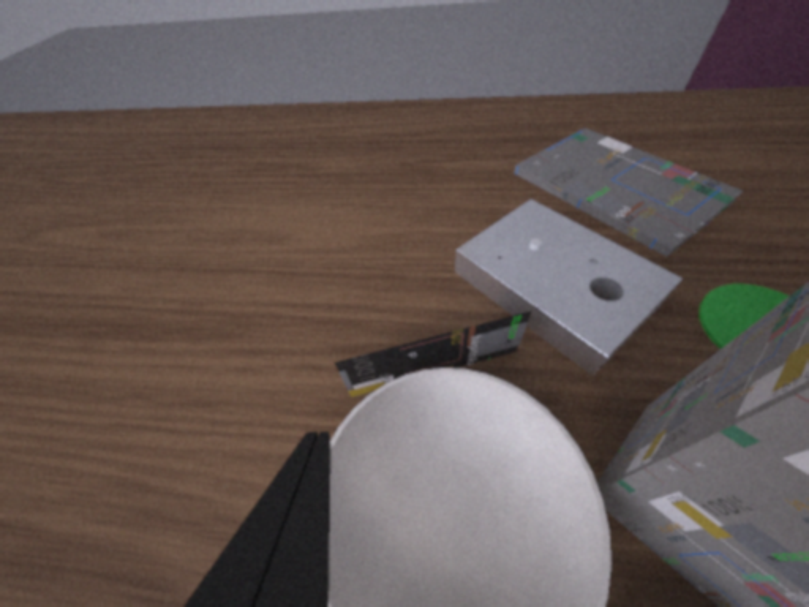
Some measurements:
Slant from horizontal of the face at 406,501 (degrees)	1
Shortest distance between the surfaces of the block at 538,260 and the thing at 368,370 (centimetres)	2.2
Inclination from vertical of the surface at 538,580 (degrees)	49
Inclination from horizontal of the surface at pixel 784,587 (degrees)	90
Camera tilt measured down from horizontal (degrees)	52
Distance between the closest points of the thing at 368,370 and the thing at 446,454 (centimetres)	1.9
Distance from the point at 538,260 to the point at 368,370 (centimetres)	19.2
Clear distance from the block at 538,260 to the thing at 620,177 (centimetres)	5.9
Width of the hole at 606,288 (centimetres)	2.8
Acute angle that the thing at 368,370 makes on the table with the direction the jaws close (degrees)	14
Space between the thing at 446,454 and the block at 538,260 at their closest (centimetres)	7.9
